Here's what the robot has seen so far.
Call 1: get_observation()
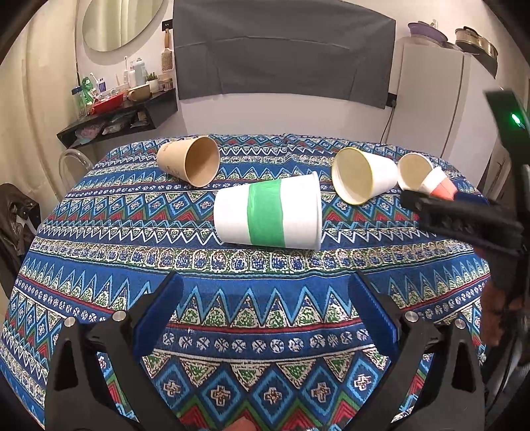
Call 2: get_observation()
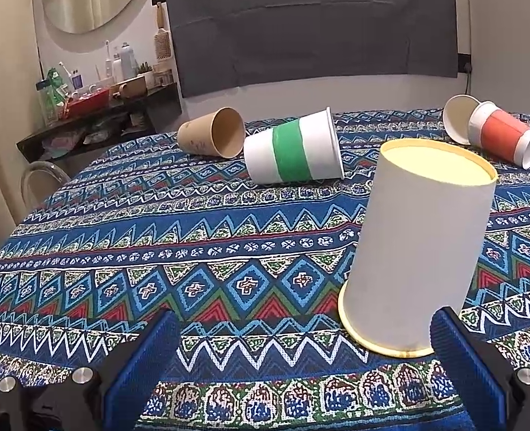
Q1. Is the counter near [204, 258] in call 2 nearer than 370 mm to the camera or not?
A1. yes

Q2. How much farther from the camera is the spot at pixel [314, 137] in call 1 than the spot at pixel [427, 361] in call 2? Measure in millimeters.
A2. 310 mm

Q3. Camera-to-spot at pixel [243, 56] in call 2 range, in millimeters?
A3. 1094 mm

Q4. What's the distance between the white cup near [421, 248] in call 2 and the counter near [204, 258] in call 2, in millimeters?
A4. 168 mm

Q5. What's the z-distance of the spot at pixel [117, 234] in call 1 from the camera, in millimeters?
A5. 208 mm

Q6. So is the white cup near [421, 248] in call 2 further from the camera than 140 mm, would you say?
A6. no

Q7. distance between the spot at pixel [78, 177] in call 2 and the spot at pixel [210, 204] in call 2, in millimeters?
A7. 346 mm

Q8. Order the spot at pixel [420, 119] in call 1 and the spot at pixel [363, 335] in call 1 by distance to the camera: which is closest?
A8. the spot at pixel [363, 335] in call 1

